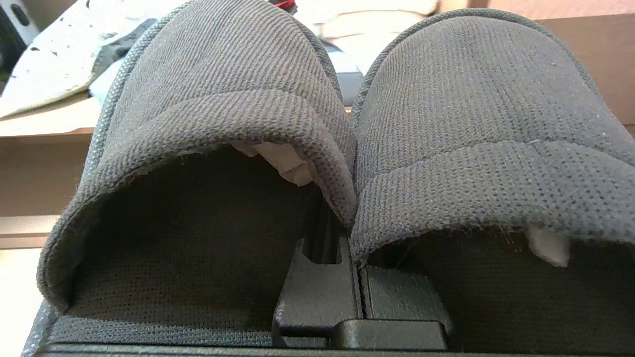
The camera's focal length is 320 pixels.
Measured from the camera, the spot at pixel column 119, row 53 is 757 millimetres away.
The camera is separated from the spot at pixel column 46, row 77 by 791 millimetres.
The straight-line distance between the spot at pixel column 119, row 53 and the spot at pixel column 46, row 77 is 212 millimetres.
